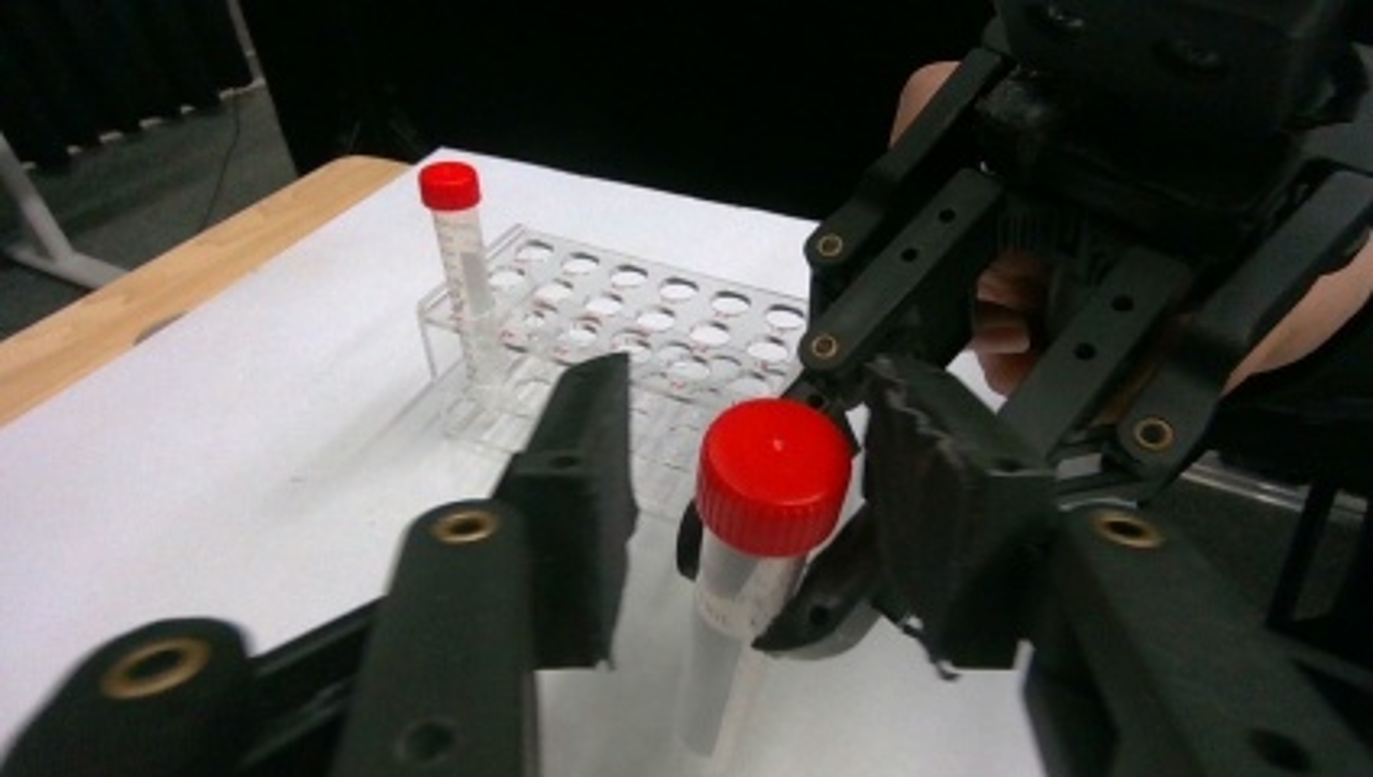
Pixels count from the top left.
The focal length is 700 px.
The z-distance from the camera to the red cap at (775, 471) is 9.3 centimeters.
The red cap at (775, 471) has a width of 1.9 centimeters.
